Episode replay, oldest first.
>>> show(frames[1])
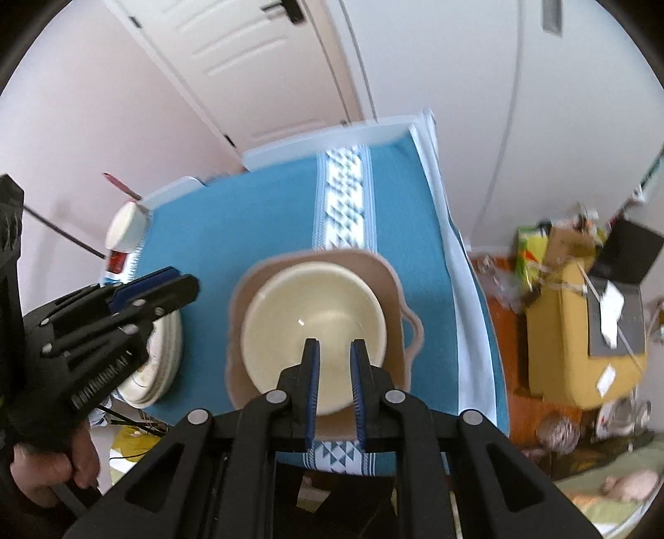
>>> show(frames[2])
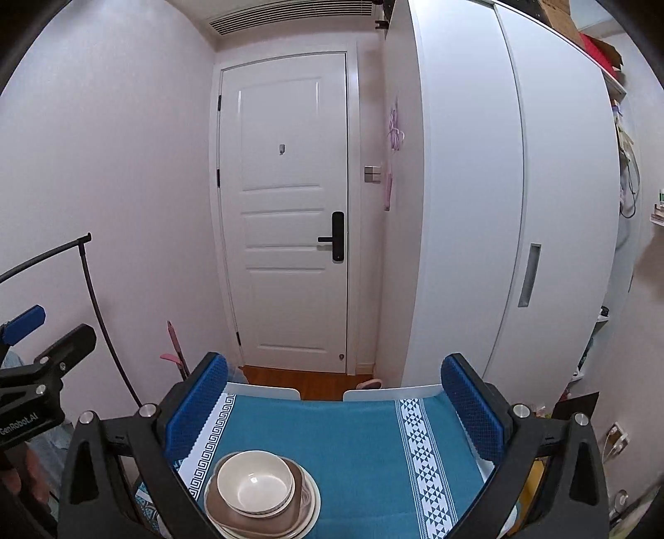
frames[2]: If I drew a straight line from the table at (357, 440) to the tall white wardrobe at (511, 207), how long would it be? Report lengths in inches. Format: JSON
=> {"value_in": 29.0}
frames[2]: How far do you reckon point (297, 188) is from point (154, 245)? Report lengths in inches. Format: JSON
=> {"value_in": 35.3}
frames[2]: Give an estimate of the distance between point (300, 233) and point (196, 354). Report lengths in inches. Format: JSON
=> {"value_in": 39.4}
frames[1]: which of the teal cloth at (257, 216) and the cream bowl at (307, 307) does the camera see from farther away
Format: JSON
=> {"value": "teal cloth"}
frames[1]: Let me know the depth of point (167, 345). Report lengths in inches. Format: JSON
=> {"value_in": 11.5}
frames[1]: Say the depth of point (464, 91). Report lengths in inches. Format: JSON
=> {"value_in": 14.5}
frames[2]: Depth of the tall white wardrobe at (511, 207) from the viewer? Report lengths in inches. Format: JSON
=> {"value_in": 22.5}
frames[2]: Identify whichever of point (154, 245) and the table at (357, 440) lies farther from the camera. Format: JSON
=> {"value": "point (154, 245)"}
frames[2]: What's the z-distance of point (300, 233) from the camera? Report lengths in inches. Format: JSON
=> {"value_in": 62.7}
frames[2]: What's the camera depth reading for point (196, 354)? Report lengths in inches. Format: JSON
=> {"value_in": 53.6}
